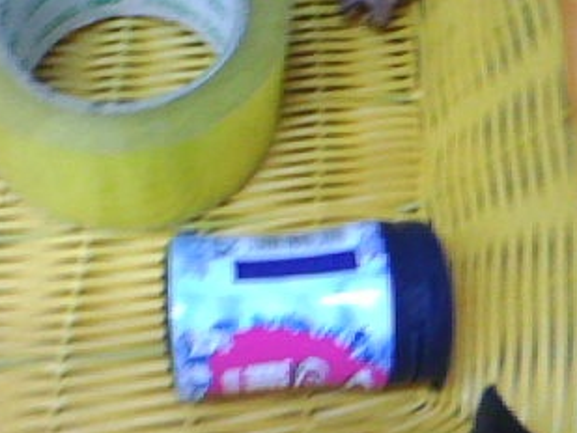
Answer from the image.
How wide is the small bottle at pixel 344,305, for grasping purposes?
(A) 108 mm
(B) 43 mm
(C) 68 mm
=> (B) 43 mm
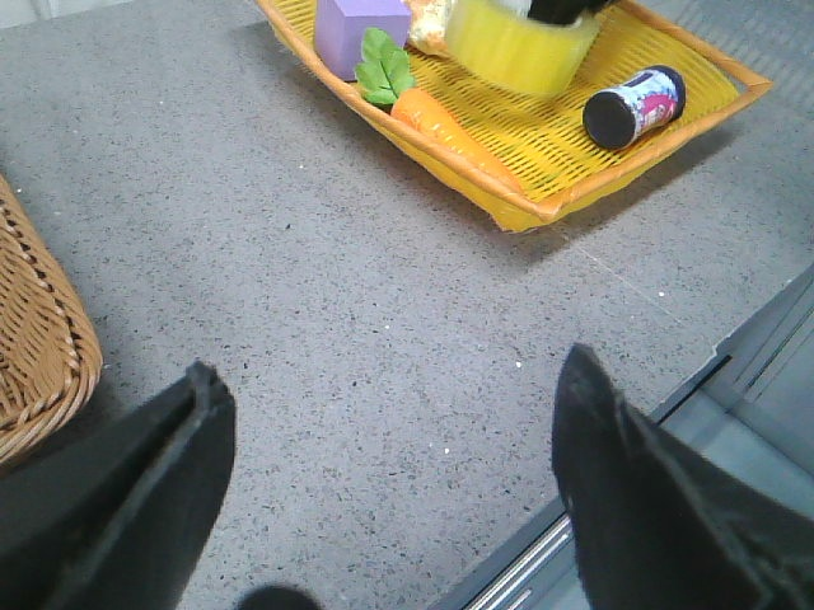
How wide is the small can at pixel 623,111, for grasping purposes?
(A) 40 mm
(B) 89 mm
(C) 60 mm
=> (A) 40 mm
